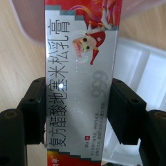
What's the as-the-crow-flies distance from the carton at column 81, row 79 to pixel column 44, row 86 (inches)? About 0.9 inches.
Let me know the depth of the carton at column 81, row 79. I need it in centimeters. Maybe 8.5 centimeters.
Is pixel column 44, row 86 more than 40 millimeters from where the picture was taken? yes
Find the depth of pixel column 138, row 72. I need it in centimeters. Roughly 30.3 centimeters from the viewpoint.
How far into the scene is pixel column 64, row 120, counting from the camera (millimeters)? Estimated at 90 millimeters.
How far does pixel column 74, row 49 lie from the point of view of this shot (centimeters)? About 8.1 centimeters from the camera.
